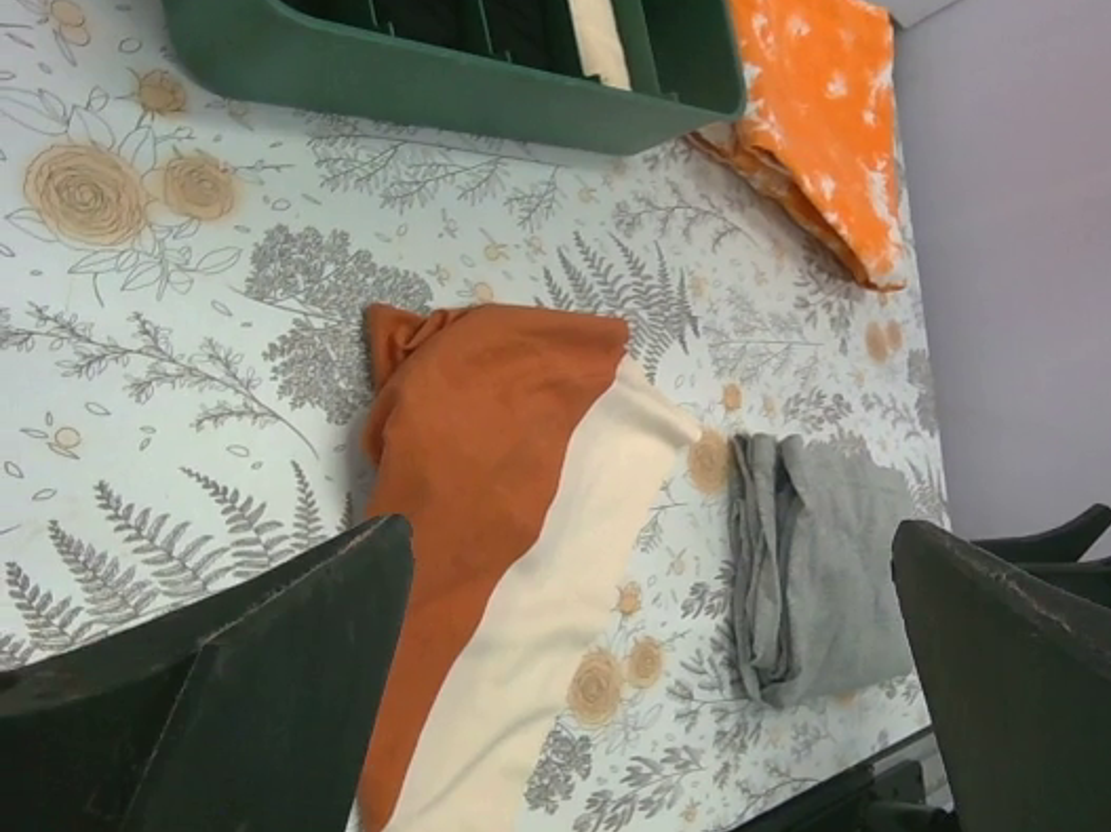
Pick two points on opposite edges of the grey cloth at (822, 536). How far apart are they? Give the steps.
Real size ≈ 17.7 cm
Edges: (822, 445), (822, 694)
Size in the image = 694 - 445 = 249 px
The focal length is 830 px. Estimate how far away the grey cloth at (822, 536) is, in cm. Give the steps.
Distance = focal length × real size / size in the image = 830 × 17.7 / 249 = 59.0 cm
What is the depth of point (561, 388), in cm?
44.9
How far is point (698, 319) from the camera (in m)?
0.570
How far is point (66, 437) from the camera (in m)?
0.292
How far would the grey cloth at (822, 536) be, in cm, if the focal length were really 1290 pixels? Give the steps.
Distance = focal length × real size / size in the image = 1290 × 17.7 / 249 = 91.7 cm
